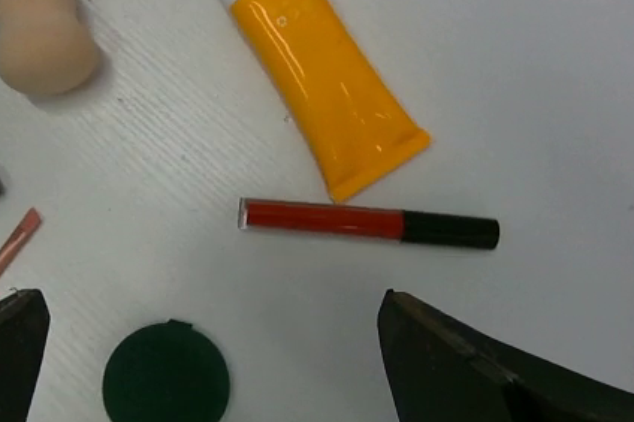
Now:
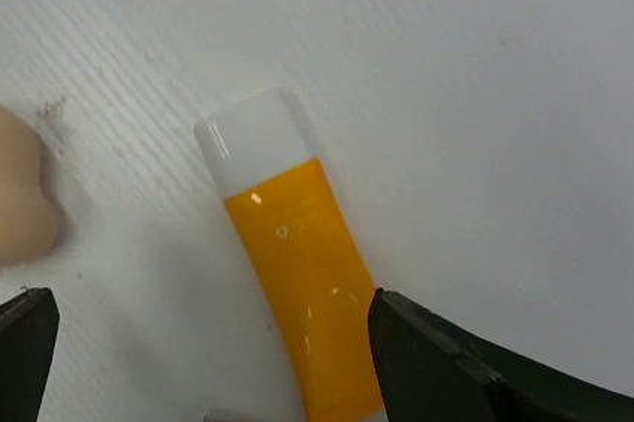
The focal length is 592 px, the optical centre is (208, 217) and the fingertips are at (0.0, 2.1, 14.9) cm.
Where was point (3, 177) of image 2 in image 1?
[49, 5]
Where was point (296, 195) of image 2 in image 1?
out of view
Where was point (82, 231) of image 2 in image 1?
[116, 62]
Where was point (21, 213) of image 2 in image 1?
[67, 37]
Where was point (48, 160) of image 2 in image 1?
[80, 7]
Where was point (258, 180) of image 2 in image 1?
out of view
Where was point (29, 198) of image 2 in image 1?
[72, 24]
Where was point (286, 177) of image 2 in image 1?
out of view
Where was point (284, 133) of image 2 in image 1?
out of view
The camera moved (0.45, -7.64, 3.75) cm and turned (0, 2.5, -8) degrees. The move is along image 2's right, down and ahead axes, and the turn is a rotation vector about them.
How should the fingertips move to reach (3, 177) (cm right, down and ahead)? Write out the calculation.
Match in image 1: (49, 5)
Lens distortion: small
Without the rotation = (49, 5) rotated by (0, -2.5, 8) degrees = (53, -20)
Parallax in y = -20 − 177 = -197 px
Pixels from centre = -20 − 217 = -237 px
Depth = (focal length × move down − pixels from centre × move ahead) / parallax = (592 × (-7.64) − (-237) × 3.75) / (-197) = (-4522.88 − (-888.75)) / (-197) = -3634.13 / (-197) = 18.4 cm
Right of the camera = (x − centre x) × depth / focal length = (3 − 208) × 18.4 / 592 = -6.4 cm
Down from the camera = (y − centre y) × depth / focal length = (177 − 217) × 18.4 / 592 = -1.2 cm
From the fingertips = (right, down, depth) − fingertips = (-6.4, -1.2, 18.4) − (0.0, 2.1, 14.9) = (-6.4, -3.3, 3.5) cm
Would closing now pinch that exact spot? no
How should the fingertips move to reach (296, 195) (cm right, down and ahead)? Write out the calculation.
Match in image 1: out of view, so can't triangulate
Depth by eye ≈ 19.1 cm
Right of the camera = (x − centre x) × depth / focal length = (296 − 208) × 19.1 / 592 = 2.8 cm
Down from the camera = (y − centre y) × depth / focal length = (195 − 217) × 19.1 / 592 = -0.7 cm
From the fingertips = (right, down, depth) − fingertips = (2.8, -0.7, 19.1) − (0.0, 2.1, 14.9) = (2.8, -2.8, 4.2) cm
Would closing now pinch that exact spot? no
